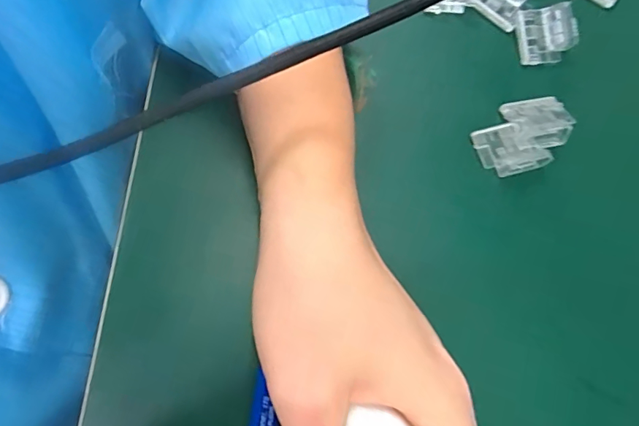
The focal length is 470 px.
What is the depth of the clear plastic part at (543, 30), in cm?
24.3
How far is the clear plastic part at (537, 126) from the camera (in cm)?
23.2
